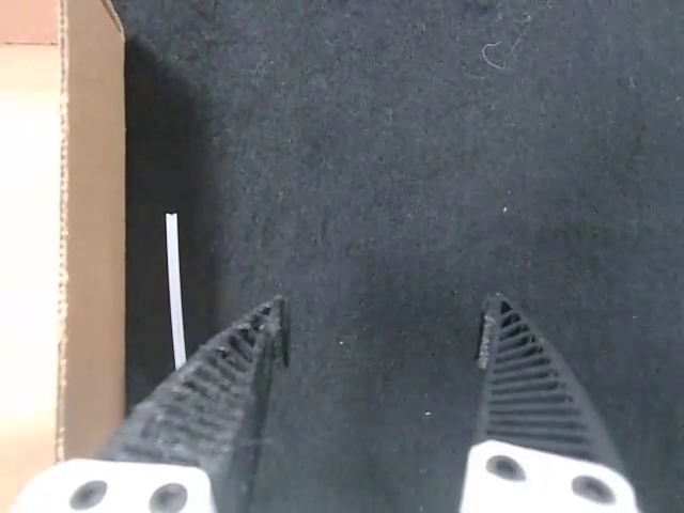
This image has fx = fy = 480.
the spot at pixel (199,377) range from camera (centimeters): 9.8
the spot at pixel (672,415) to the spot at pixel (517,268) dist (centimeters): 7.7
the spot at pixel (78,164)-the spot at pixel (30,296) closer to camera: spot at pixel (78,164)
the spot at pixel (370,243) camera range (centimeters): 17.5
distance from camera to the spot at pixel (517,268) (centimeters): 17.8
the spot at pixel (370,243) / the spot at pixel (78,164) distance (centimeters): 9.6
